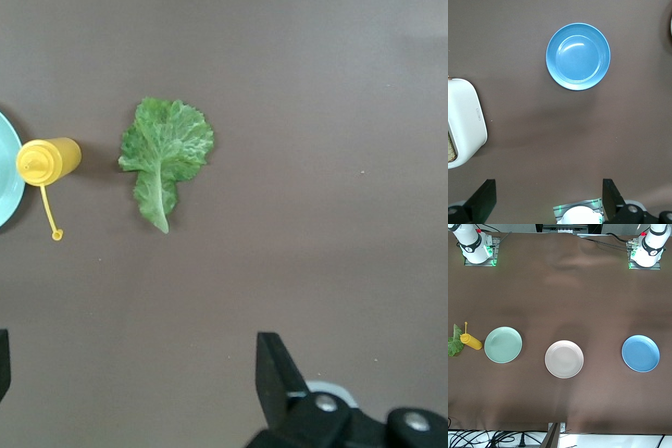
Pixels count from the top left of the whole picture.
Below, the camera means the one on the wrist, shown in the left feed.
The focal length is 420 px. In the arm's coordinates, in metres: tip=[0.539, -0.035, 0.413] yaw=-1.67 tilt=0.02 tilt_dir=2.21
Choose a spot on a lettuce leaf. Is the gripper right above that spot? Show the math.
Lettuce leaf: pixel (164, 154)
Where the gripper would land: (159, 195)
Gap right in the image ≈ 0.008 m
Gap up in the image ≈ 0.053 m
Image right, in the arm's axes = (cos(yaw), sin(yaw)) = (cos(-1.67), sin(-1.67)) = (-0.099, -0.995)
Image up, in the arm's axes = (-sin(yaw), cos(yaw)) = (0.995, -0.099)
Move = gap right * image right + gap up * image up = 0.008 * (-0.099, -0.995) + 0.053 * (0.995, -0.099) = (0.052, -0.013) m
Target = tip + move = (0.539, -0.035) + (0.052, -0.013) = (0.591, -0.048) m
Length of the move = sqrt(0.052^2 + (-0.013)^2) = 0.054 m
Lined up (within 0.02 m)? 0.054 >= 0.02, so no
